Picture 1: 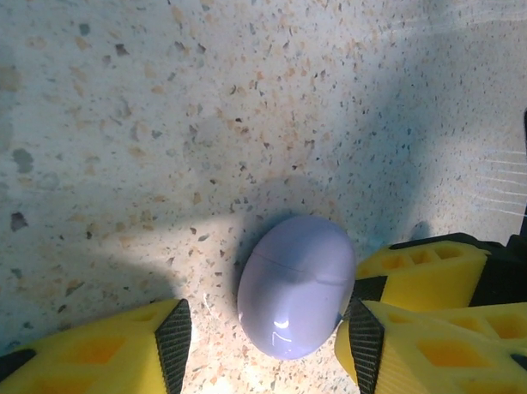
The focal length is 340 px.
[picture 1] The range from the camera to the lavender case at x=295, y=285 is 10.1 centimeters.
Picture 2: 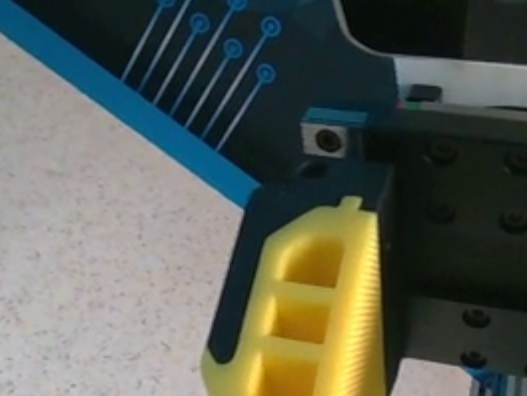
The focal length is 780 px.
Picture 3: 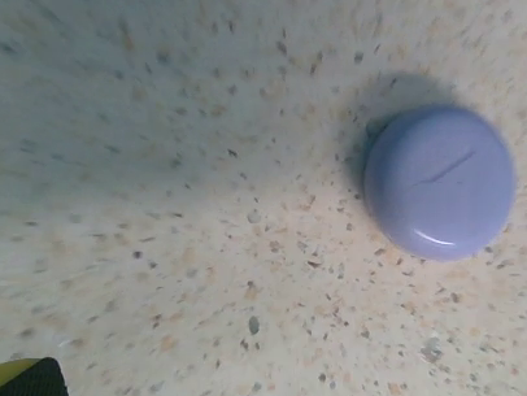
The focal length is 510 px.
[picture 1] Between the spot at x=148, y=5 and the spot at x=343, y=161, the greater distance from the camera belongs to the spot at x=343, y=161.
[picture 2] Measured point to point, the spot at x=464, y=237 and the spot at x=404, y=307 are 2.4 centimeters apart.
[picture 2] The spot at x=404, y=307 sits 18.0 centimeters from the camera.
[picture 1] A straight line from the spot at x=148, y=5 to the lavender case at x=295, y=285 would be 8.3 centimeters long.
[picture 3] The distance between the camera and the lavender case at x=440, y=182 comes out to 14.8 centimeters.
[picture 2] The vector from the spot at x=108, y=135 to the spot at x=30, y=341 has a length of 25.1 centimeters.
